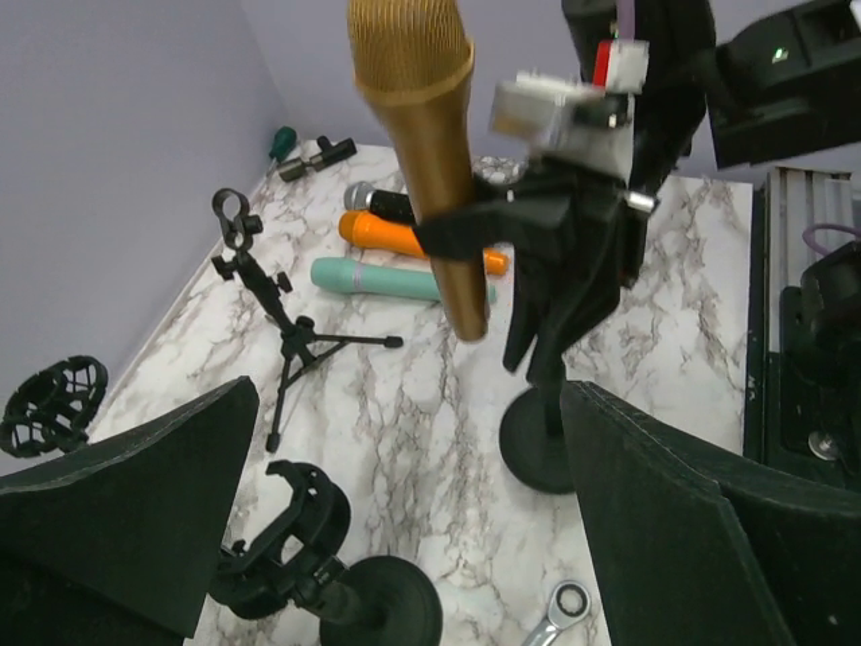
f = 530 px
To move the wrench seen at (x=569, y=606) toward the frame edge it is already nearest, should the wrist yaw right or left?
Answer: left
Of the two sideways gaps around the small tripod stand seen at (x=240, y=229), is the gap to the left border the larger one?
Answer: no
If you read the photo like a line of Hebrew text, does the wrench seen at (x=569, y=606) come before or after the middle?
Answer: before
